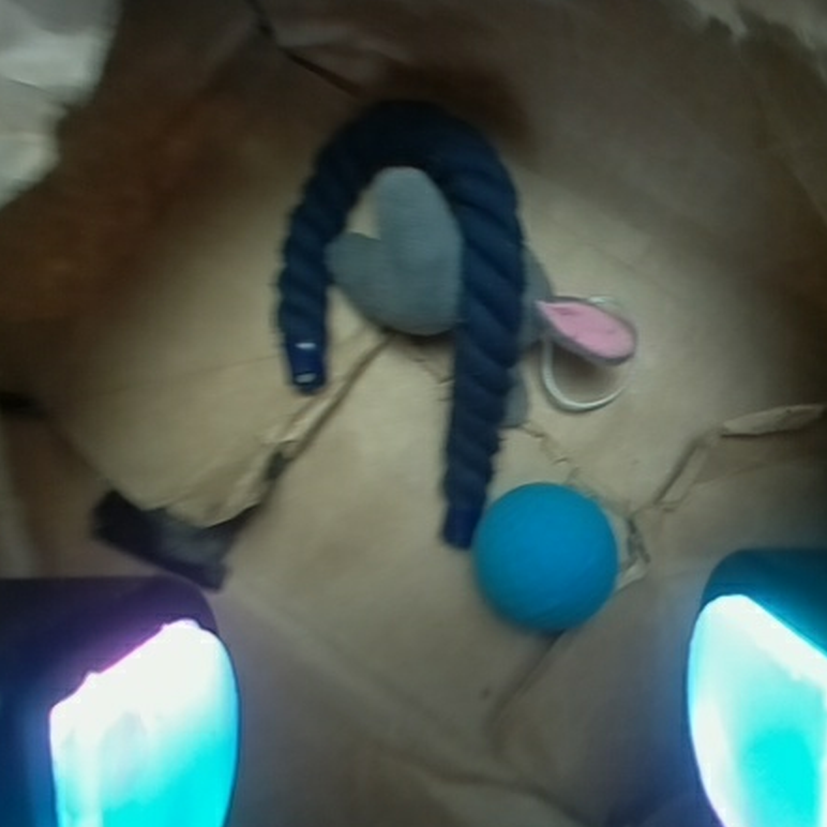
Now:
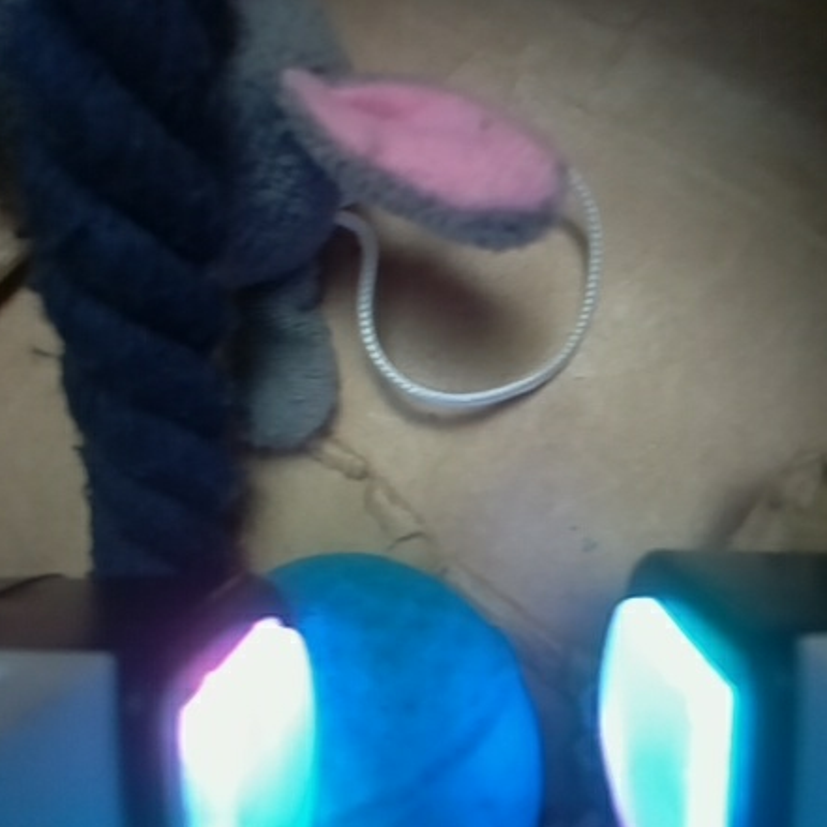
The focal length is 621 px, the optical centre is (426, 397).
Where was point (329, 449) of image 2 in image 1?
[526, 425]
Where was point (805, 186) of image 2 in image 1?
[730, 310]
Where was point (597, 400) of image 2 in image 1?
[638, 403]
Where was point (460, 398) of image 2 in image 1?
[583, 405]
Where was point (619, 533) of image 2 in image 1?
[647, 457]
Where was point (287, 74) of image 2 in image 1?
[538, 302]
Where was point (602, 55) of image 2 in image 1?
[643, 247]
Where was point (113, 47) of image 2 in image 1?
[496, 313]
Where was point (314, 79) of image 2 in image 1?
[545, 303]
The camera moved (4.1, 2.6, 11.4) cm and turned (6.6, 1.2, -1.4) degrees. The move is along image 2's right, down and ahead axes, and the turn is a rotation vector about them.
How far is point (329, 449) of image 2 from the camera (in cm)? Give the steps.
Match in image 1: (526, 425)
Lens distortion: small
With the camera's turn undone = (526, 425) rotated by (-6.6, -1.2, 1.4) degrees = (512, 499)
Parallax in x = 512 − 329 = 183 px
Pixels from centre = 512 − 426 = 86 px
Depth = (focal length × move right − pixels from centre × move ahead) / parallax = (621 × 4.1 − 86 × 11.4) / 183 = (2546.1 − 980.4) / 183 = 1565.7 / 183 = 8.6 cm
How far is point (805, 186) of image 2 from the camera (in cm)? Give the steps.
Match in image 1: (730, 310)
Lens distortion: too large to triangulate
Depth ≈ 8.0 cm
